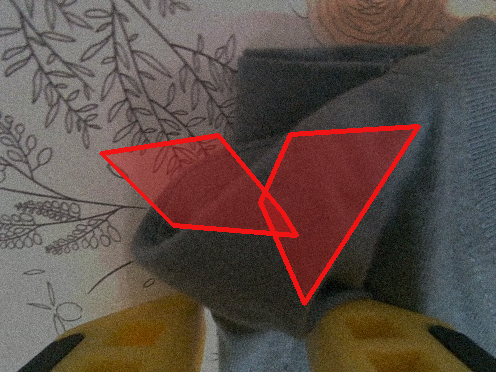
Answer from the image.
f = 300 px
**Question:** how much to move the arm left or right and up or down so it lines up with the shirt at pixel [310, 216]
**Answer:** 0.013 m to the right, 0.032 m up

